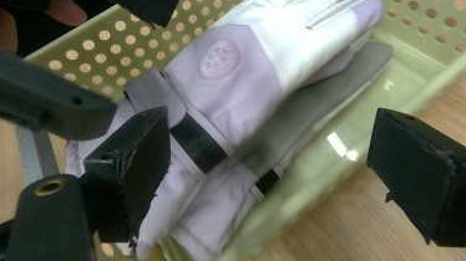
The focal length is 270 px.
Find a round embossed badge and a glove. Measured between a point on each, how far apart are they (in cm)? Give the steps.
Round embossed badge: pixel (219, 60), depth ≈ 17.4 cm
Glove: pixel (282, 34), depth ≈ 17.6 cm
Offset across the image ≈ 4.4 cm
Depth offset = 17.6 − 17.4 = 0.2 cm
Distance = √(offset across the image² + depth offset²) = √(4.4² + 0.2²) = 4.4 cm
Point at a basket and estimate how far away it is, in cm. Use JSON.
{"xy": [444, 22], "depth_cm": 20.4}
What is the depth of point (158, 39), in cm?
25.2
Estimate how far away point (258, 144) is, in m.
0.191
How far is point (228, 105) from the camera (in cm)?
16.4
